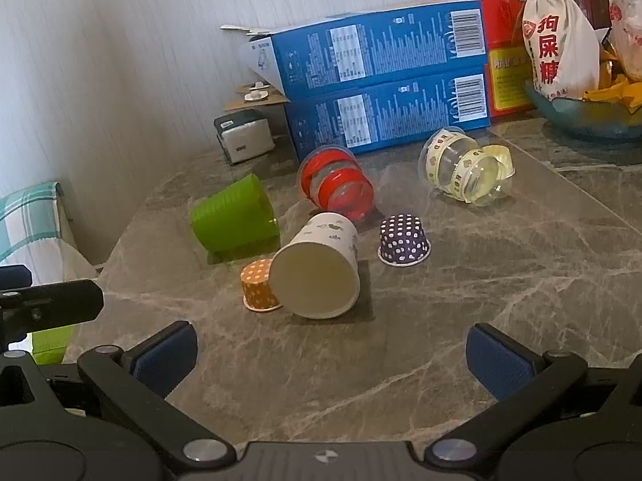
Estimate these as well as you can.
Between the purple dotted cup seen at column 402, row 240 and the green plastic cup seen at column 235, row 222, the tinier object in reality is the purple dotted cup.
In this photo, the way the purple dotted cup seen at column 402, row 240 must go, left or right, to reach the small orange dotted cup seen at column 259, row 283 is left.
To reach the purple dotted cup seen at column 402, row 240, the green plastic cup seen at column 235, row 222 would have to move horizontally in the image, toward the right.
